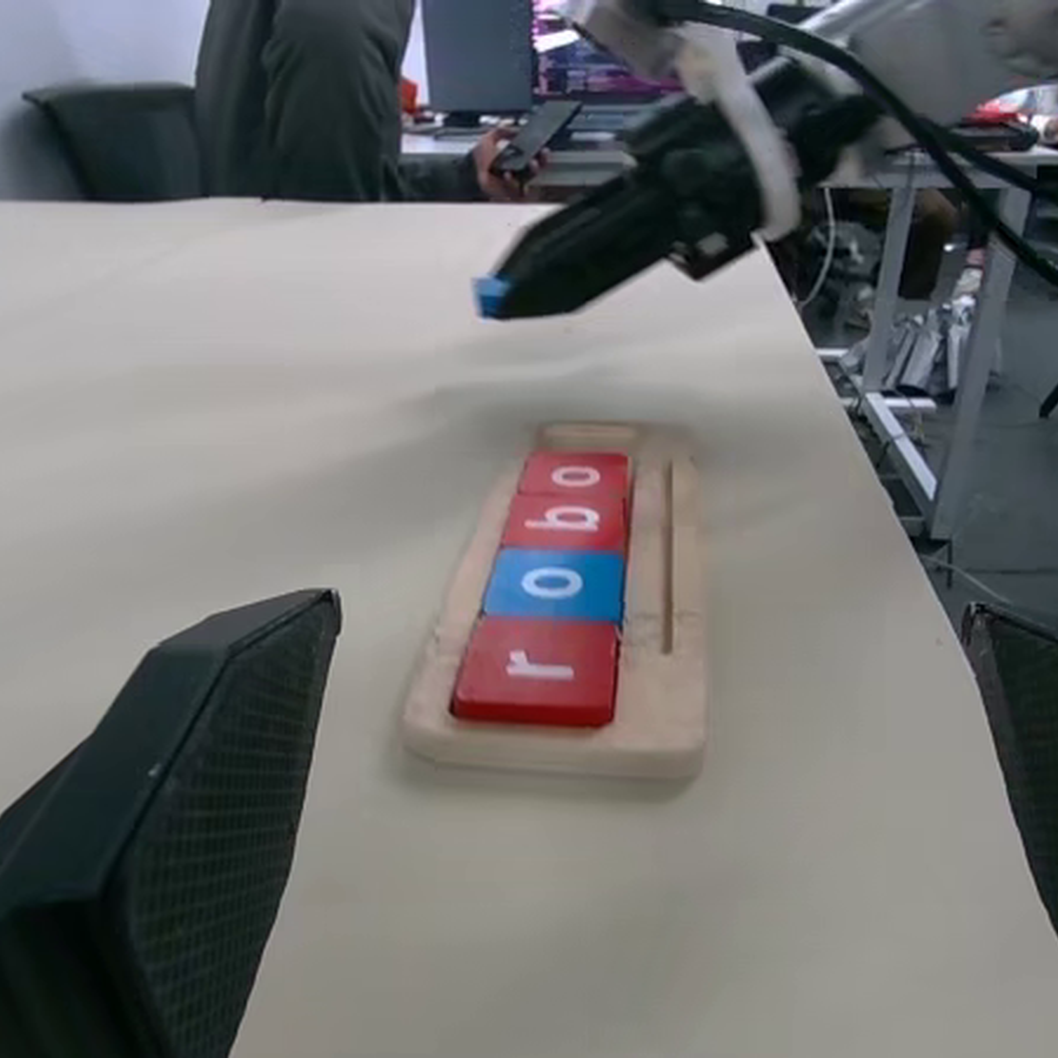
- Quick one: is the red block at (x=530, y=671) under 13 millimetres wide? Return a boolean.
- false
